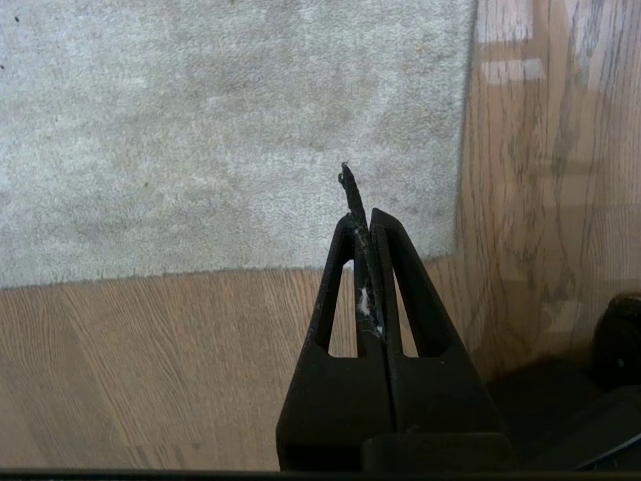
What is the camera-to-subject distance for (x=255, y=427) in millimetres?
611

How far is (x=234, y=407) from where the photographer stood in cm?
59.8

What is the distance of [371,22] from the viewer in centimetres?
39.4

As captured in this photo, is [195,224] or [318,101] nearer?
[318,101]

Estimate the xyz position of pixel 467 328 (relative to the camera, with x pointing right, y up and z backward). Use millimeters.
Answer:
(183, -110, -537)

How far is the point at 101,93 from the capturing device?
1.414 ft

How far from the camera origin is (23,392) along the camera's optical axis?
24.02 inches

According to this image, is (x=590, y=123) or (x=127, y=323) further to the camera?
(x=127, y=323)

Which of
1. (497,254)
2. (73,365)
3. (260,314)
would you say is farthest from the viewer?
(73,365)

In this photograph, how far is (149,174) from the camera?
46.1 cm

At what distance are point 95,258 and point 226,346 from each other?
18.8 centimetres

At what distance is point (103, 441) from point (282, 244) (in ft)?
1.424

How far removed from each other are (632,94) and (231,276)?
0.466m

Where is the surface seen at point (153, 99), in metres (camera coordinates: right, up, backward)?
(-0.164, 0.139, -0.431)

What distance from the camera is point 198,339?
0.555 m

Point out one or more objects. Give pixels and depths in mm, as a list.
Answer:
- rug (170, 133): 444 mm

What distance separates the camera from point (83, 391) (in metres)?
0.601

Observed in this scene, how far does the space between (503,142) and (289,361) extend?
0.366m
